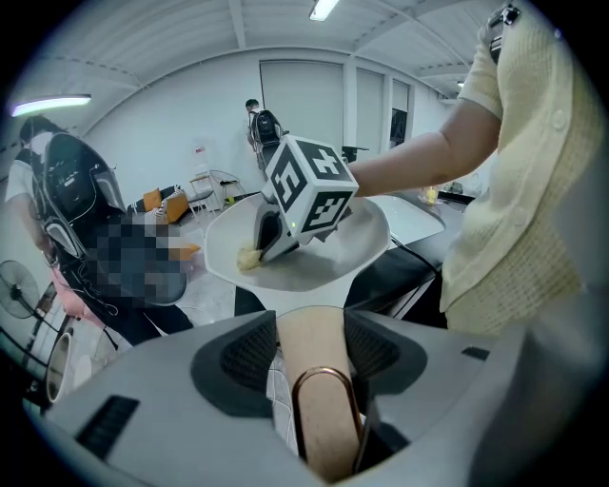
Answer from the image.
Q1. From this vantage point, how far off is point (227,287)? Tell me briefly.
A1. Close to 46.1 inches.

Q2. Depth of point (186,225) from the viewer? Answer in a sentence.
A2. It's about 81.9 inches away.

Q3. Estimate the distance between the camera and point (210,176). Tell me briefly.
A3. About 80.1 inches from the camera.

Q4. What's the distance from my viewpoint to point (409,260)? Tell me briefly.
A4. Somewhere near 10.3 inches.

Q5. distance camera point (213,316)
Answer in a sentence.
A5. I'd say 39.0 inches.

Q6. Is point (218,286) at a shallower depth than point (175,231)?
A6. Yes

